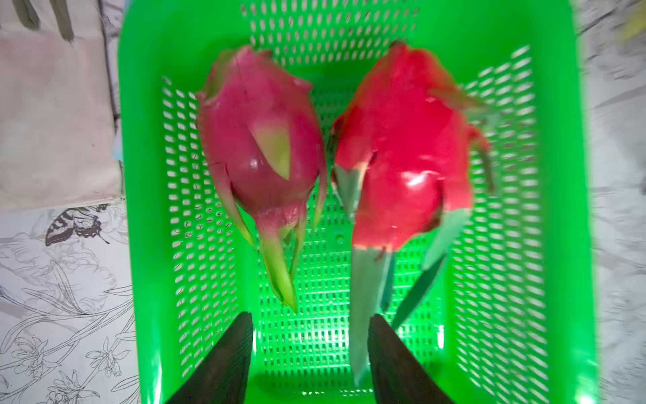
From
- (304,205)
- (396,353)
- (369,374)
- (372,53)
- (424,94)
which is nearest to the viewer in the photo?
(396,353)

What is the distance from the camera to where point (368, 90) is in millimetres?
145

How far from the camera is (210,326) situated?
0.183 m

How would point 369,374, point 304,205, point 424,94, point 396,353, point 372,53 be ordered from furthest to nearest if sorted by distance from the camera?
point 369,374, point 372,53, point 304,205, point 424,94, point 396,353

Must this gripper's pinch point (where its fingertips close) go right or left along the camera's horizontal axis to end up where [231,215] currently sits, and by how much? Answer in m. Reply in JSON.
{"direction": "left", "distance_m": 0.054}

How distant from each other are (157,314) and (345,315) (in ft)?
0.527

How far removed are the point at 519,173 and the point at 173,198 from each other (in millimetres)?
233

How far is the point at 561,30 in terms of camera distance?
0.132 meters

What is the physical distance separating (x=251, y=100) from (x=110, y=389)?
1.022ft

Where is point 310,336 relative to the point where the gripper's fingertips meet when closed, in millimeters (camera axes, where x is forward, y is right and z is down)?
(133, -3, 80)

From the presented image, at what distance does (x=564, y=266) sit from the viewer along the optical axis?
0.134m

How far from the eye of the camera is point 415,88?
0.129 metres

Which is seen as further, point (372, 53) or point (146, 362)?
point (372, 53)

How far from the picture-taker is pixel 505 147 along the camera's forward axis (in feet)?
0.522

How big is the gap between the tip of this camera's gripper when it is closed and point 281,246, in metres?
0.078

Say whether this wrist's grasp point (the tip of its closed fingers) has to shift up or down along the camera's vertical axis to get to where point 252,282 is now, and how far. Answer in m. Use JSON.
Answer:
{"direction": "down", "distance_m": 0.029}

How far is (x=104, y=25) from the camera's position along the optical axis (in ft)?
0.748

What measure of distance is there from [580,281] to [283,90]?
0.675 ft

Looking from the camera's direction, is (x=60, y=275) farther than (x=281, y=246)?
Yes

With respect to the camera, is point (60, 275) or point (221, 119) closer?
point (221, 119)

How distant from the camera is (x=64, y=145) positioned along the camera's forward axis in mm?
226

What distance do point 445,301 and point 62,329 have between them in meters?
0.391

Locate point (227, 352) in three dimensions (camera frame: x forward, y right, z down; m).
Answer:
(0.066, -0.025, 0.042)

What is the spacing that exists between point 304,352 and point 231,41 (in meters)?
0.267

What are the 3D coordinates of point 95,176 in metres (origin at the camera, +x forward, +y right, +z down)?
(0.225, -0.216, -0.019)

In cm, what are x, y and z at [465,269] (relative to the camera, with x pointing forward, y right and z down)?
(20.1, 13.6, 5.9)

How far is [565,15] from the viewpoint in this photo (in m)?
0.131
